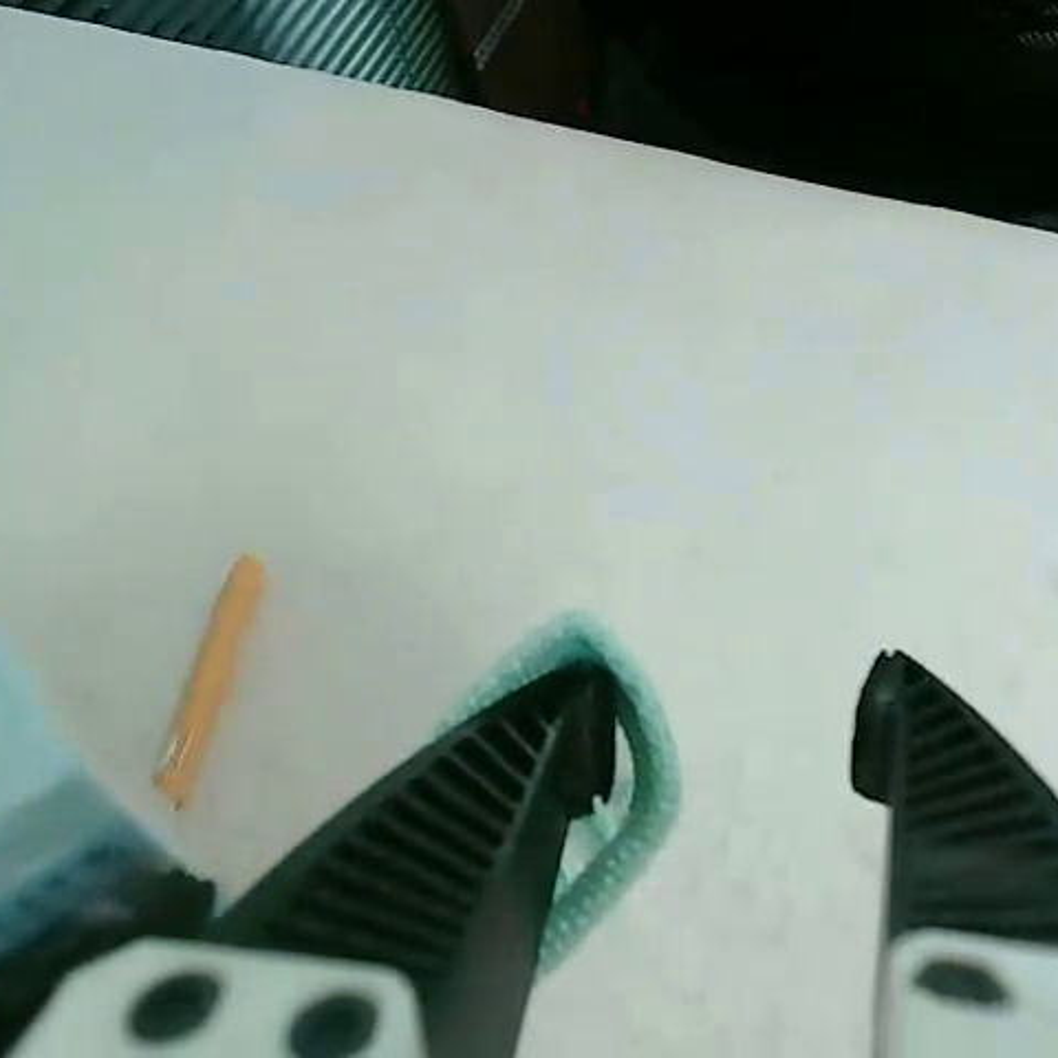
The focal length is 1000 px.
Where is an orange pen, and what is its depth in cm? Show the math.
Location: (208, 673)
Edges: (166, 799), (255, 559)
Apparent span = √((255 - 166)² + (799 - 559)²) = 256 px
Physical span ≈ 8.2 cm
Distance from the camera = focal length × physical span / apparent span = 1000 × 8.2 / 256 = 32.0 cm
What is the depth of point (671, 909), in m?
0.296
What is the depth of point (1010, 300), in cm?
38.1
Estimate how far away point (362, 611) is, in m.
0.340
